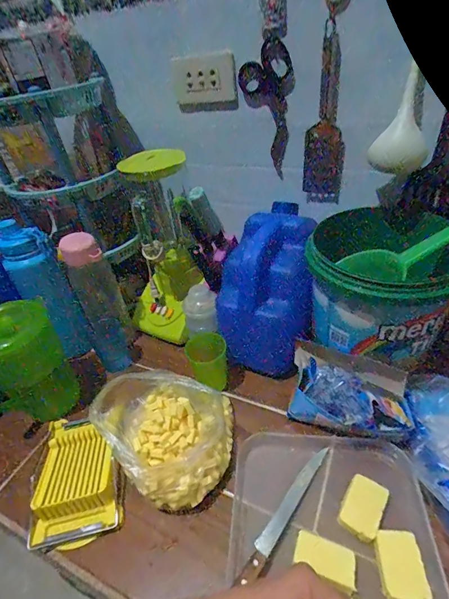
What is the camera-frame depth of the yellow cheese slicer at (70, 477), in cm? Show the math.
Edges: (59, 420), (58, 545)
True size across the line of sight ≈ 18.5 cm
Size in pixels = √((59 − 58)² + (545 − 420)²) = 125 px
Focal length ≈ 340 px
Distance = focal length × true size ÷ size in pixels = 340 × 18.5 ÷ 125 = 50.3 cm
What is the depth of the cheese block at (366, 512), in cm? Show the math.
Edges: (375, 481), (352, 533)
True size across the line of sight ≈ 7.2 cm
Size in pixels = √((375 − 352)² + (533 − 481)²) = 57 px
Distance = focal length × true size ÷ size in pixels = 340 × 7.2 ÷ 57 = 42.9 cm
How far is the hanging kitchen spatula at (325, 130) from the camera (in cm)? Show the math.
Edges: (332, 18), (321, 203)
True size across the line of sight ≈ 29.8 cm
Size in pixels = √((332 − 321)² + (203 − 18)²) = 185 px
Distance = focal length × true size ÷ size in pixels = 340 × 29.8 ÷ 185 = 54.8 cm
